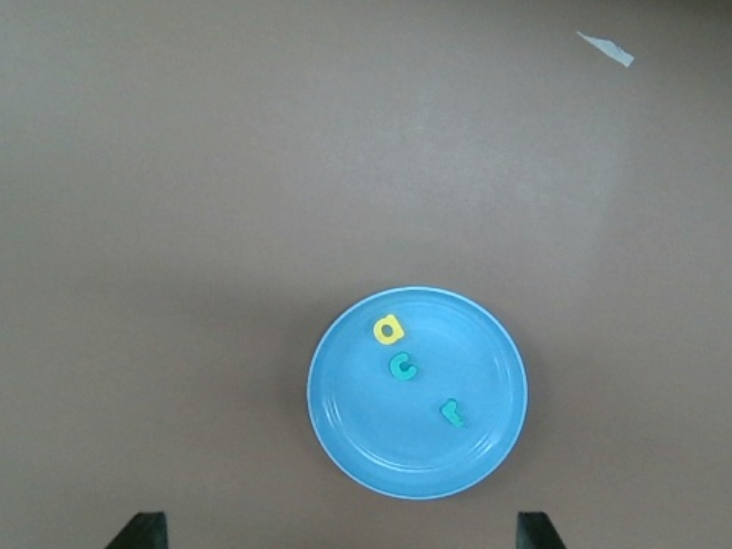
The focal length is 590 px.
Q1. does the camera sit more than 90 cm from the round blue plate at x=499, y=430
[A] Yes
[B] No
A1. B

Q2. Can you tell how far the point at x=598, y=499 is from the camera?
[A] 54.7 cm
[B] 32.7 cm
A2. A

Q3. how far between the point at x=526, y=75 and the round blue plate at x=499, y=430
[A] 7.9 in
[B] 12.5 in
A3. B

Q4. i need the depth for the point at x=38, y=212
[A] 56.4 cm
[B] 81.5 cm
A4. A

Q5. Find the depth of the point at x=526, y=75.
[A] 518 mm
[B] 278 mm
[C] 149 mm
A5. A

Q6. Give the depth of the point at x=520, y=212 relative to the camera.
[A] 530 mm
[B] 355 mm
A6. A

